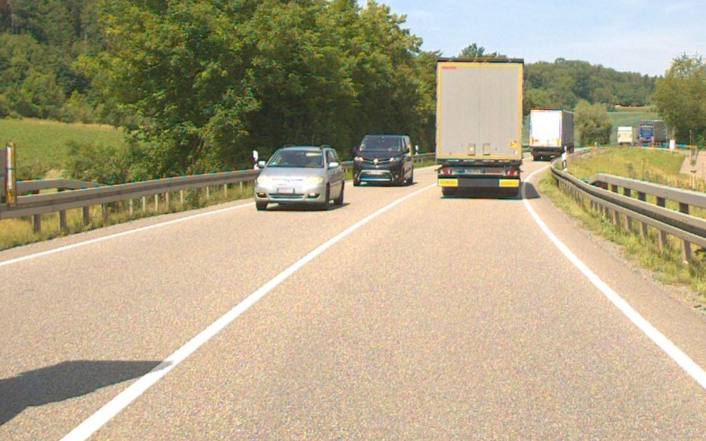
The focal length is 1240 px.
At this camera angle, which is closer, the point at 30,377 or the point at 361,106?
the point at 30,377

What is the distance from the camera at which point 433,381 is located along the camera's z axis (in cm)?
834

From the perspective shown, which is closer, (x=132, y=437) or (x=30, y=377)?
(x=132, y=437)

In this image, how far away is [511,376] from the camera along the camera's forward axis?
8.43 metres

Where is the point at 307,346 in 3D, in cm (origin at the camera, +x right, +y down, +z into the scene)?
(-35, 93, 982)

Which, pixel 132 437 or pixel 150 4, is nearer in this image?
pixel 132 437

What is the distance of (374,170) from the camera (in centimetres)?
4697

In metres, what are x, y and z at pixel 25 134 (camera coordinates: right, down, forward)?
(-1.98, -0.50, 7.71)

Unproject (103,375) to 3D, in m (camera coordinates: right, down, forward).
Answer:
(-1.64, 0.97, 8.45)

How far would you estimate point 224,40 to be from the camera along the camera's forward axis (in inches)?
2024

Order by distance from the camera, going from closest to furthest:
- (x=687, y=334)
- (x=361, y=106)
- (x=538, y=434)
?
(x=538, y=434), (x=687, y=334), (x=361, y=106)

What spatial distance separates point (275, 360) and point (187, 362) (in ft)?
2.03

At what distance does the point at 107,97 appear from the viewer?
54.4 meters

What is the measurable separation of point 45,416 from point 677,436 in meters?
3.56

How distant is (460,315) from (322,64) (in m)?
49.5

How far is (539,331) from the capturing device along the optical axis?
10500 millimetres

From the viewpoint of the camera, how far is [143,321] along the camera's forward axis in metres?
11.1

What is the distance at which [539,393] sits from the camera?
7888 millimetres

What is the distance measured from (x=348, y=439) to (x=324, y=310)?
5171mm

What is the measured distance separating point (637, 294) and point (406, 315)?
9.80ft

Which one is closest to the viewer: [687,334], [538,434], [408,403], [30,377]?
[538,434]

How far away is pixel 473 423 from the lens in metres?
7.00

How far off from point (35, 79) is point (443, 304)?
18.6 ft
